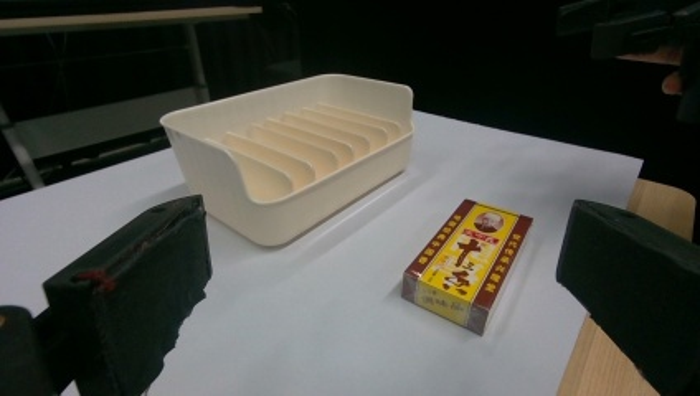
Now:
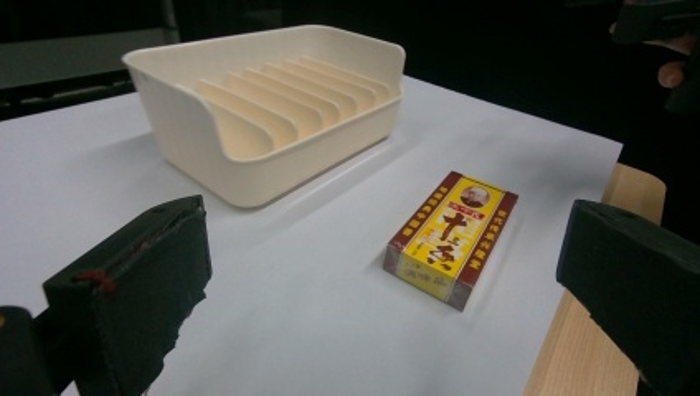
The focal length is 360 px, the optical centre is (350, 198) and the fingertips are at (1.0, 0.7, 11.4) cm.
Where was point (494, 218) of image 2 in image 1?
[508, 242]
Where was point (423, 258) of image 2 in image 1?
[439, 284]
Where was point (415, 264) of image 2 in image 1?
[431, 291]
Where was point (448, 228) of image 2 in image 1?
[462, 254]
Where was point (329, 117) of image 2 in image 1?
[344, 158]
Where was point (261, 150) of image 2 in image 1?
[282, 192]
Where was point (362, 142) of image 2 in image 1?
[378, 178]
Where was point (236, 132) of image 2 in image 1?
[259, 177]
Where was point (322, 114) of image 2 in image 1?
[337, 155]
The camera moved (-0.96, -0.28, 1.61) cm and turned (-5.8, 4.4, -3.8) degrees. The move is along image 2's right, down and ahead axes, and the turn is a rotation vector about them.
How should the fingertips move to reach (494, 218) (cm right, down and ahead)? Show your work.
In image 1: (508, 242)
Lens distortion: small
Without the rotation = (508, 242) rotated by (5.8, -4.4, 3.8) degrees = (473, 214)
Parallax in x = 473 − 494 = -21 px
Pixels from centre = 473 − 350 = 123 px
Depth = (focal length × move right − pixels from centre × move ahead) / parallax = (360 × (-0.96) − 123 × 1.61) / (-21) = (-345.6 − 198.03) / (-21) = -543.63 / (-21) = 25.9 cm
Right of the camera = (x − centre x) × depth / focal length = (494 − 350) × 25.9 / 360 = 10.4 cm
Down from the camera = (y − centre y) × depth / focal length = (218 − 198) × 25.9 / 360 = 1.4 cm
From the fingertips = (right, down, depth) − fingertips = (10.4, 1.4, 25.9) − (1.0, 0.7, 11.4) = (9.4, 0.7, 14.5) cm
Would closing now pinch that exact spot? no
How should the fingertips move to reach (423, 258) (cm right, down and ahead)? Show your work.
In image 1: (439, 284)
Lens distortion: small
Without the rotation = (439, 284) rotated by (5.8, -4.4, 3.8) degrees = (404, 250)
Parallax in x = 404 − 423 = -19 px
Pixels from centre = 404 − 350 = 54 px
Depth = (focal length × move right − pixels from centre × move ahead) / parallax = (360 × (-0.96) − 54 × 1.61) / (-19) = (-345.6 − 86.94) / (-19) = -432.54 / (-19) = 22.8 cm
Right of the camera = (x − centre x) × depth / focal length = (423 − 350) × 22.8 / 360 = 4.6 cm
Down from the camera = (y − centre y) × depth / focal length = (258 − 198) × 22.8 / 360 = 3.8 cm
From the fingertips = (right, down, depth) − fingertips = (4.6, 3.8, 22.8) − (1.0, 0.7, 11.4) = (3.6, 3.1, 11.4) cm
Would closing now pinch that exact spot? no
